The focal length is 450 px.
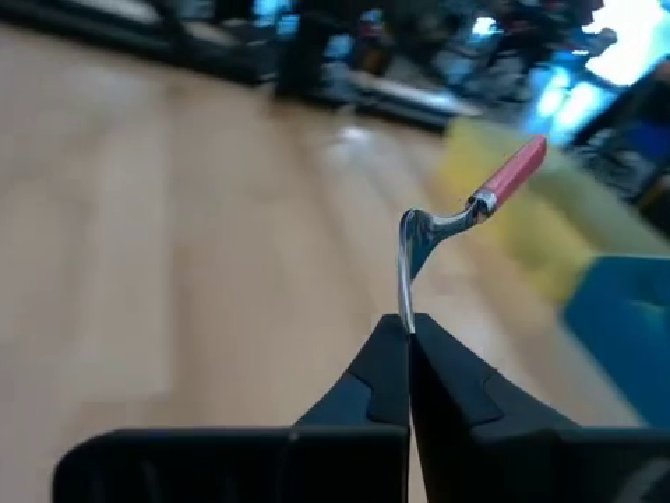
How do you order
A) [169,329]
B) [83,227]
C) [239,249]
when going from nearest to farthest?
[169,329] < [83,227] < [239,249]

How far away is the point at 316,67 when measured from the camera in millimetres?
559

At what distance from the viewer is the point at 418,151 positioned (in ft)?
1.943

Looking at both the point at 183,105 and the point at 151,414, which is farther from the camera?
the point at 183,105

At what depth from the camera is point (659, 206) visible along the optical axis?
203.7 centimetres

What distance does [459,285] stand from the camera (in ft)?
1.267

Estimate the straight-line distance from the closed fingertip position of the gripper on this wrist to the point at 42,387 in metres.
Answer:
0.181

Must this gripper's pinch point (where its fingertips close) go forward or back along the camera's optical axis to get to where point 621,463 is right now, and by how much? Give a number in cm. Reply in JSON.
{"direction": "back", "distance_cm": 7.4}

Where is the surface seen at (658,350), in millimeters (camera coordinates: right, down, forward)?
(253, 77, 332)

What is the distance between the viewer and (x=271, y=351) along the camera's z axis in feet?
0.866

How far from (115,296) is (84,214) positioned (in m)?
0.073

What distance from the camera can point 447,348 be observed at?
8.3cm

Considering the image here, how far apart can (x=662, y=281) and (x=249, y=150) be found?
0.479 metres

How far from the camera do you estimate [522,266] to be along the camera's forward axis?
0.457 m

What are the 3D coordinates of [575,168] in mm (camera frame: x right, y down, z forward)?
(340, -117, 610)

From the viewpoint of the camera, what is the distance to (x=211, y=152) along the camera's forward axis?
0.405 metres

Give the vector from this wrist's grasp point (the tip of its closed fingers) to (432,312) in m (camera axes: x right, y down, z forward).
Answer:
(0.057, 0.028, 0.238)

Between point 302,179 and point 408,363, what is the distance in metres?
0.362

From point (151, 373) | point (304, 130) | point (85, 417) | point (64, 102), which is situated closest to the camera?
point (85, 417)

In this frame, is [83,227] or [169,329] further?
[83,227]

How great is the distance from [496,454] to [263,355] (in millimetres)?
220

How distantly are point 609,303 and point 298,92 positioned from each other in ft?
1.373

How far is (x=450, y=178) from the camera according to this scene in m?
0.558

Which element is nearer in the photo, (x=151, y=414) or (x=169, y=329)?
(x=151, y=414)

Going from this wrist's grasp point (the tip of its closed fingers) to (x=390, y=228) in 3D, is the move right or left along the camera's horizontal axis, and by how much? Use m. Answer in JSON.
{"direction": "right", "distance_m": 0.034}

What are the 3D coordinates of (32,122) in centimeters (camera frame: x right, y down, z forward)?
(-22.3, -9.6, 34.9)

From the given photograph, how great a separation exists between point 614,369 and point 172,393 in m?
0.347
